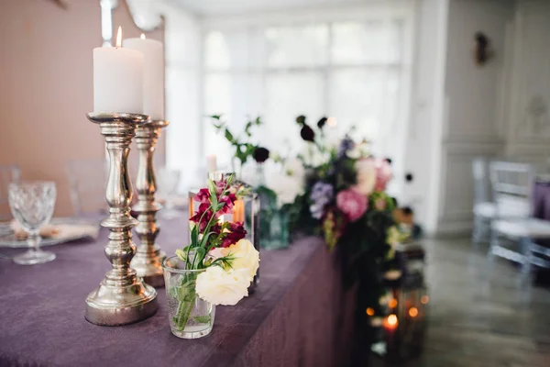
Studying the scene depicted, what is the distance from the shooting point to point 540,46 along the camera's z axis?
4832mm

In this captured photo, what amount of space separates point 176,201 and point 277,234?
2.56ft

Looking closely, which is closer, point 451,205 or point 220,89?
point 451,205

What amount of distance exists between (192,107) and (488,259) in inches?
155

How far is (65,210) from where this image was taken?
3.08m

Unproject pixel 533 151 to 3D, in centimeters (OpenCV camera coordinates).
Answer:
(296, -36, 487)

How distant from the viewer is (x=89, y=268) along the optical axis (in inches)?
34.9

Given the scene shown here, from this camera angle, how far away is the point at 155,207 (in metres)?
0.81

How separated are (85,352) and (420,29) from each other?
5.25 m

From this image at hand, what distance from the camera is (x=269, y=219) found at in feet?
3.65

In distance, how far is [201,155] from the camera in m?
5.94

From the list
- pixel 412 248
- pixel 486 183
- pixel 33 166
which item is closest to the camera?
pixel 412 248

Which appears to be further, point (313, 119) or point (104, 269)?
point (313, 119)

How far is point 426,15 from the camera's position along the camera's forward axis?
4922 mm

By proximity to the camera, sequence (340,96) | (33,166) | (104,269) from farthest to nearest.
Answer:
(340,96), (33,166), (104,269)

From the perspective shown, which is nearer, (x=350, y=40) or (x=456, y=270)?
(x=456, y=270)

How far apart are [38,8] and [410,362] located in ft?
9.91

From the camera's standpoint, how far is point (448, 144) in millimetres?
4746

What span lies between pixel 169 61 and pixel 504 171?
394cm

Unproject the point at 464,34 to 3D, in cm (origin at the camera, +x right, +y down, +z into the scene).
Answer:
(209, -165, 471)

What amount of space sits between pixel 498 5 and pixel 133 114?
5346mm

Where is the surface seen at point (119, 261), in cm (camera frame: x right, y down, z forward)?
(-23, 11, 62)

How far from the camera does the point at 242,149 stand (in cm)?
98
